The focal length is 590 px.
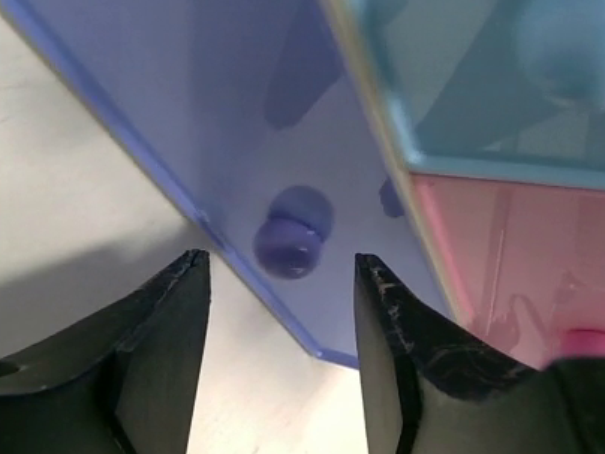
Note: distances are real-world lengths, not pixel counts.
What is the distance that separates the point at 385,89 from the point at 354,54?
11 millimetres

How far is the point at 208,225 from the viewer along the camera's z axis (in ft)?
0.61

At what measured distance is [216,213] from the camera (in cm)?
17.8

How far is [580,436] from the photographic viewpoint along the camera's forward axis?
3.3 centimetres

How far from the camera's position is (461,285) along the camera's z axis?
15.1 centimetres

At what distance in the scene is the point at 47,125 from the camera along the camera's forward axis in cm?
13.7

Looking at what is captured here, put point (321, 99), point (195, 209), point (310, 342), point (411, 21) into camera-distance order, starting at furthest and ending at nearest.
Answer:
point (310, 342)
point (195, 209)
point (321, 99)
point (411, 21)

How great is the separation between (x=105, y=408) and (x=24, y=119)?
8.6cm

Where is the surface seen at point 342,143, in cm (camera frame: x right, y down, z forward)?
(0.8, -1.7, 11.8)

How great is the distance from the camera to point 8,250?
13.4 centimetres

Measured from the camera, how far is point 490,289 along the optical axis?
147mm

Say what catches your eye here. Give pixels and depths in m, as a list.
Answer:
- round knob [288,246]: 0.154 m
- violet-blue drawer [134,26]: 0.114 m

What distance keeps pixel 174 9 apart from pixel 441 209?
67 millimetres

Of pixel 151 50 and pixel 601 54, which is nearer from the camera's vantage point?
pixel 601 54

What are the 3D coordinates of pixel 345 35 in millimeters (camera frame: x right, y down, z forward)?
(7, -30, 91)

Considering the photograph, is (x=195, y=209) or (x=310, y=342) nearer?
(x=195, y=209)

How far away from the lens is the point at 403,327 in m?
0.09

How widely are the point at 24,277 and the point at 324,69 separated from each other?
0.09 meters
